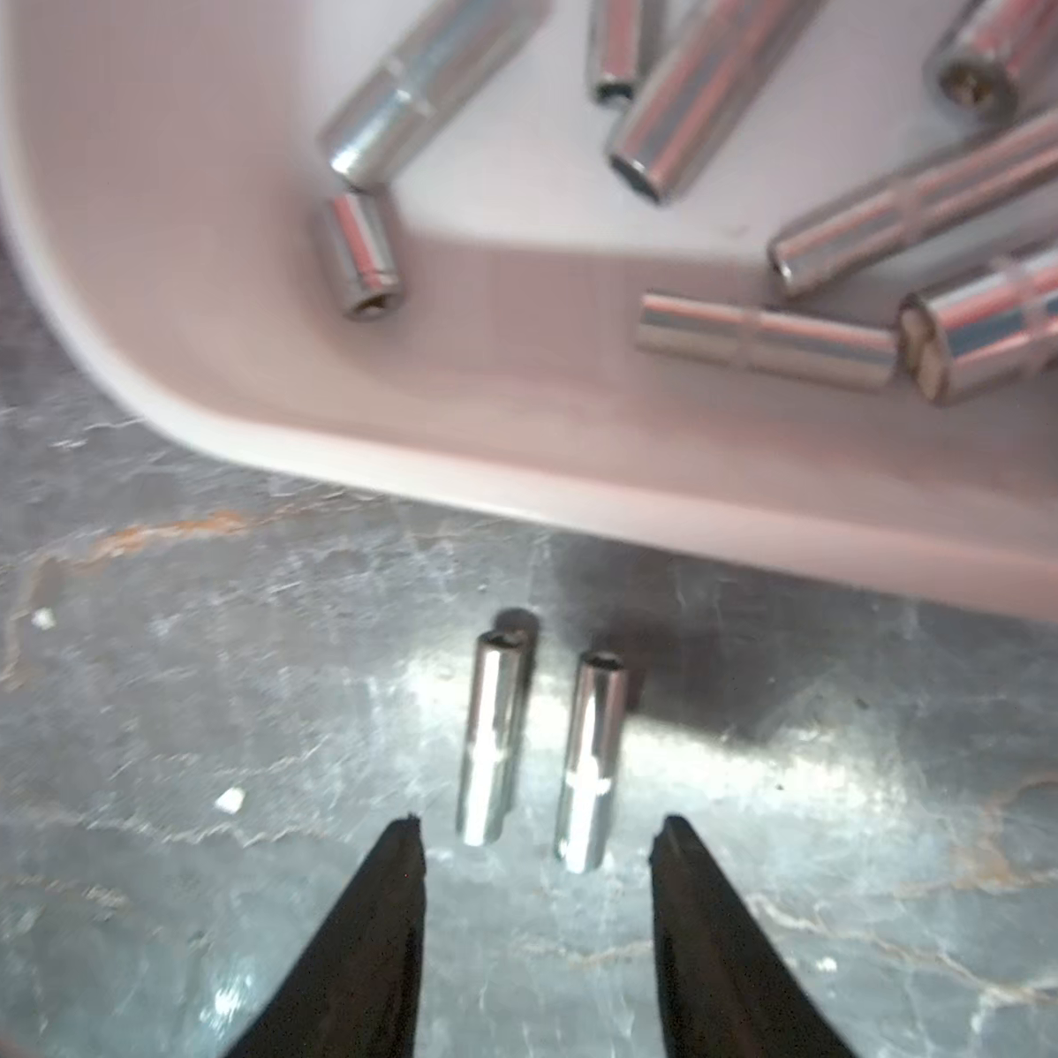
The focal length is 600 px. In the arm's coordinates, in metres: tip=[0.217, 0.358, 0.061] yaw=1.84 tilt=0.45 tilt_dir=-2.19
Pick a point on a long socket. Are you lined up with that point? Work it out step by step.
Long socket: pixel (601, 680)
Where the gripper would land: (586, 737)
Offset right in the image ≈ 0.003 m
Offset up in the image ≈ 0.013 m
Image right, in the arm's axes = (cos(yaw), sin(yaw)) = (cos(1.84), sin(1.84)) = (-0.266, 0.964)
Image up, in the arm's axes = (-sin(yaw), cos(yaw)) = (-0.964, -0.266)
Move = offset right × image right + offset up × image up = 0.003 × (-0.266, 0.964) + 0.013 × (-0.964, -0.266) = (-0.013, -0.001) m
Goal = tip + move = (0.217, 0.358) + (-0.013, -0.001) = (0.204, 0.357) m
Distance to move = √((-0.013)² + (-0.001)²) = 0.013 m
Lined up (within 0.02 m)? 0.013 < 0.02, so yes
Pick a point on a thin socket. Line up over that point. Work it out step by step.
Thin socket: pixel (766, 342)
Where the gripper would land: (586, 737)
Offset right in the image ≈ 0.035 m
Offset up in the image ≈ 0.081 m
Image right, in the arm's axes = (cos(yaw), sin(yaw)) = (cos(1.84), sin(1.84)) = (-0.266, 0.964)
Image up, in the arm's axes = (-sin(yaw), cos(yaw)) = (-0.964, -0.266)
Move = offset right × image right + offset up × image up = 0.035 × (-0.266, 0.964) + 0.081 × (-0.964, -0.266) = (-0.087, 0.012) m
Goal = tip + move = (0.217, 0.358) + (-0.087, 0.012) = (0.130, 0.370) m
Distance to move = √((-0.087)² + 0.012²) = 0.088 m
Lined up to begin with (within 0.02 m)? 0.088 ≥ 0.02, so no
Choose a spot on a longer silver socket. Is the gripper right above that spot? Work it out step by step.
Longer silver socket: pixel (984, 172)
Where the gripper would land: (586, 737)
Offset right in the image ≈ 0.069 m
Offset up in the image ≈ 0.107 m
Image right, in the arm's axes = (cos(yaw), sin(yaw)) = (cos(1.84), sin(1.84)) = (-0.266, 0.964)
Image up, in the arm's axes = (-sin(yaw), cos(yaw)) = (-0.964, -0.266)
Move = offset right × image right + offset up × image up = 0.069 × (-0.266, 0.964) + 0.107 × (-0.964, -0.266) = (-0.122, 0.038) m
Goal = tip + move = (0.217, 0.358) + (-0.122, 0.038) = (0.095, 0.396) m
Distance to move = √((-0.122)² + 0.038²) = 0.128 m
Lined up (within 0.02 m)? 0.128 ≥ 0.02, so no
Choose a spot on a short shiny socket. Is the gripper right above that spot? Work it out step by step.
Short shiny socket: pixel (1043, 309)
Where the gripper would land: (586, 737)
Offset right in the image ≈ 0.076 m
Offset up in the image ≈ 0.083 m
Image right, in the arm's axes = (cos(yaw), sin(yaw)) = (cos(1.84), sin(1.84)) = (-0.266, 0.964)
Image up, in the arm's axes = (-sin(yaw), cos(yaw)) = (-0.964, -0.266)
Move = offset right × image right + offset up × image up = 0.076 × (-0.266, 0.964) + 0.083 × (-0.964, -0.266) = (-0.100, 0.051) m
Goal = tip + move = (0.217, 0.358) + (-0.100, 0.051) = (0.117, 0.409) m
Distance to move = √((-0.100)² + 0.051²) = 0.112 m
Lined up (within 0.02 m)? 0.112 ≥ 0.02, so no
